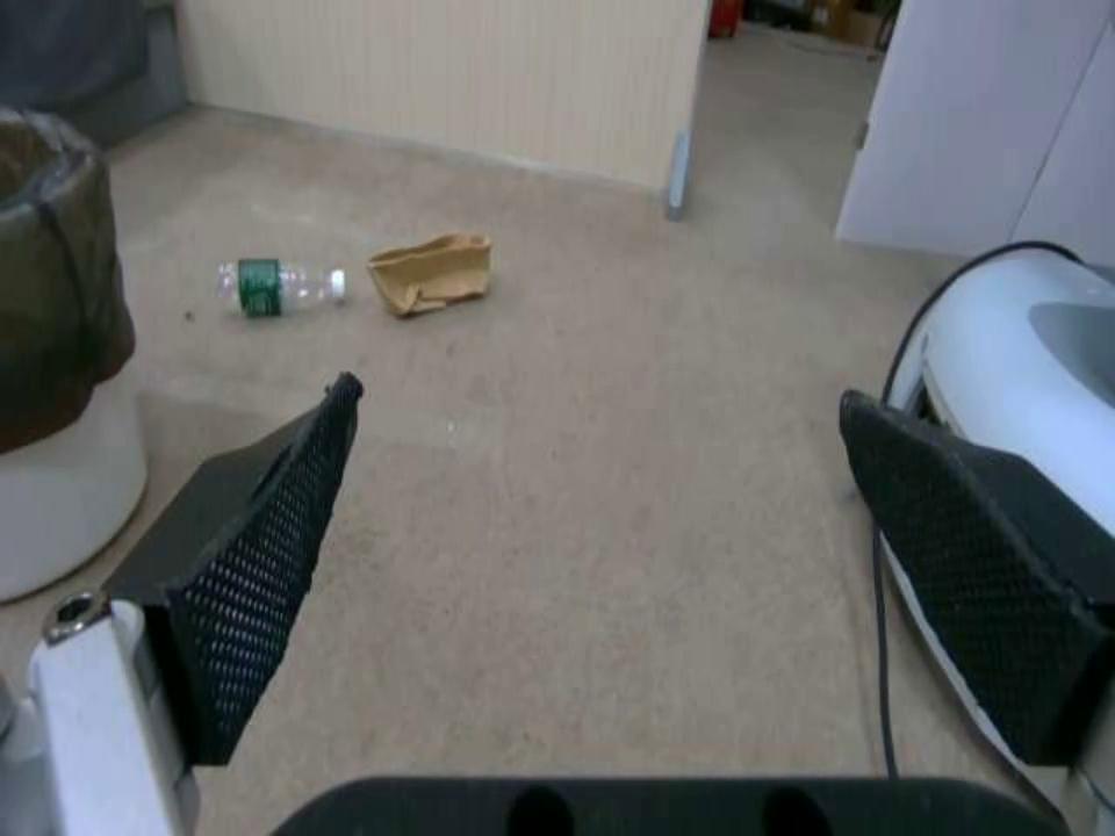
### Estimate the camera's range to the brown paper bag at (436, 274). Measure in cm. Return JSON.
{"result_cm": 89.2}

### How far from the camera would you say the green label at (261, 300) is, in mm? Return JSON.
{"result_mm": 818}

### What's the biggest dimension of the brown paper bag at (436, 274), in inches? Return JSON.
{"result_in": 7.3}

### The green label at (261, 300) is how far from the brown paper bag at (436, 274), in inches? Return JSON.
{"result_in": 9.9}

